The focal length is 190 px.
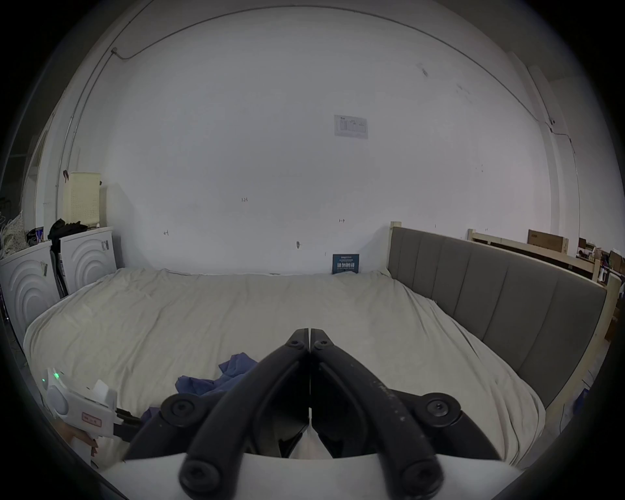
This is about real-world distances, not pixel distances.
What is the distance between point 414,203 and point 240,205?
118.1 centimetres

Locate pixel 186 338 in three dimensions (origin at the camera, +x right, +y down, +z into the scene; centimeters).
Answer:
(-39.0, 27.2, 44.3)

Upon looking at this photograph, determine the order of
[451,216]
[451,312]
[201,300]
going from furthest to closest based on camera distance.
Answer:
[451,216] > [201,300] > [451,312]

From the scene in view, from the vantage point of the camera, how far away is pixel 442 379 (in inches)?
11.79

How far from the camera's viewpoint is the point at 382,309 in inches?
25.71

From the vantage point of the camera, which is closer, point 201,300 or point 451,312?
point 451,312

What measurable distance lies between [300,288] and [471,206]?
5.146ft

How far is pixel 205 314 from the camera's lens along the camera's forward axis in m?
0.593

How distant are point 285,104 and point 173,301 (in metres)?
1.312

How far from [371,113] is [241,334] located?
1461mm

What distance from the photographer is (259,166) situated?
1046 mm

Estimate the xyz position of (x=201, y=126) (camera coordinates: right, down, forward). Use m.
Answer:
(-0.782, -0.867, 0.944)

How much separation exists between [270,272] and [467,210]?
5.491ft

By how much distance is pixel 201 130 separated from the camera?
3.115ft

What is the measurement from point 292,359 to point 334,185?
3.720ft

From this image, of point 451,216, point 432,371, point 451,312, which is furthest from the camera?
point 451,216

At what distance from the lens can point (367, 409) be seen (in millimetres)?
43

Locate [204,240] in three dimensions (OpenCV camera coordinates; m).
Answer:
(-0.727, -0.066, 1.104)

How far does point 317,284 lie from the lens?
94.4cm

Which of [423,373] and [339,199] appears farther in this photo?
[339,199]

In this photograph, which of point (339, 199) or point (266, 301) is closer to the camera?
point (266, 301)

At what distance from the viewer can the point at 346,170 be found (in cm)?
108.8

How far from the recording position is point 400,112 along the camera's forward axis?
1.014 metres
